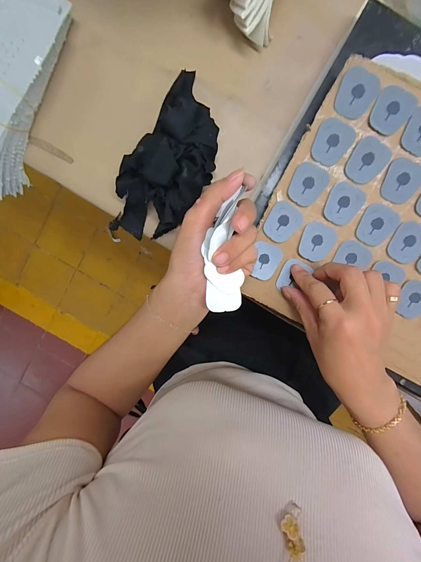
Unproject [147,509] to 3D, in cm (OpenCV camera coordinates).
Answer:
(-3.8, 13.8, 16.1)

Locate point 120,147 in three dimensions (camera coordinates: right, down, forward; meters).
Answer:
(-0.104, -0.153, 0.305)

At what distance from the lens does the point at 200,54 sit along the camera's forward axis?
0.941 ft

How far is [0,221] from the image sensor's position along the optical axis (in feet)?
3.411

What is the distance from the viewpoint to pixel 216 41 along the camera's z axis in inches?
11.22

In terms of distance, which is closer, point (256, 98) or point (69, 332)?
point (256, 98)

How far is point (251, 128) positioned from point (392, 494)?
1.184 feet

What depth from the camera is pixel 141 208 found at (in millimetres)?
305

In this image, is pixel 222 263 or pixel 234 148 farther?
pixel 234 148

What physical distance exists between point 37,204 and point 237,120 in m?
1.072

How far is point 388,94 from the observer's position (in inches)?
9.40

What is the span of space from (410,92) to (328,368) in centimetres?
25.8

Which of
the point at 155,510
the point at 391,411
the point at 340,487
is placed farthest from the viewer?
the point at 391,411

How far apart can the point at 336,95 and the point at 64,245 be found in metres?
1.140

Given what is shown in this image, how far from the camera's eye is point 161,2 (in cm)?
28.3

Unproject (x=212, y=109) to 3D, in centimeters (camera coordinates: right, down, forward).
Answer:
(0.3, -18.8, 29.1)

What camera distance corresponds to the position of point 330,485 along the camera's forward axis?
193mm

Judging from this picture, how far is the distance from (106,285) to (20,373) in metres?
0.582

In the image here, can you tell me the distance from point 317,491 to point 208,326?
246 mm

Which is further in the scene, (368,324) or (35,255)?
(35,255)

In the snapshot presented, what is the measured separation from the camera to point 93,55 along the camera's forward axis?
11.39 inches

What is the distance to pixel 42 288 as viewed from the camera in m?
1.120

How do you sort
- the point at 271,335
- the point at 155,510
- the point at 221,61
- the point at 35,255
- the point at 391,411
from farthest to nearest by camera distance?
the point at 35,255
the point at 271,335
the point at 221,61
the point at 391,411
the point at 155,510
